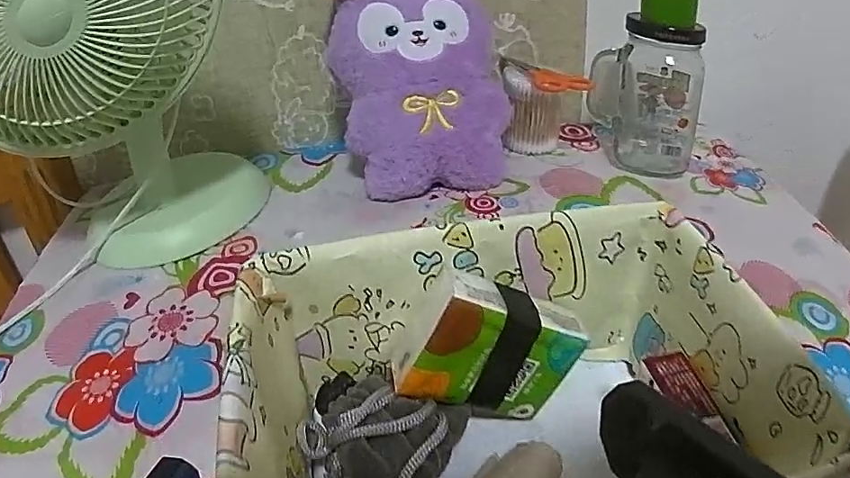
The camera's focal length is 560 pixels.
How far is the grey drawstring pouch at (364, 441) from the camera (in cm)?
23.7
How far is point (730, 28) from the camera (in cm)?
50.3
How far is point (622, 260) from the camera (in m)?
0.247
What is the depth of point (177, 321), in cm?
34.4
